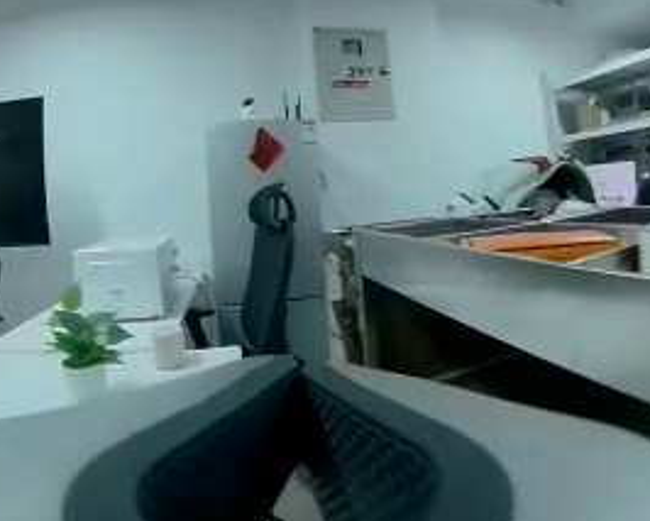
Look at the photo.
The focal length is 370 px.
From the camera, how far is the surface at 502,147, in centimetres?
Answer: It's about 250.4cm away.
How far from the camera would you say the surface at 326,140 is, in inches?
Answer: Its depth is about 78.4in.
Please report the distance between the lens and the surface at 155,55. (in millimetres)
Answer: Roughly 1867mm from the viewpoint.
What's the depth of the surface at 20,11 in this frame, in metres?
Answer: The depth is 1.586m.
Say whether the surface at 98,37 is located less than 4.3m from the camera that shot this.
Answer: Yes.
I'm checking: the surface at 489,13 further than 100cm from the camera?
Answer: Yes.
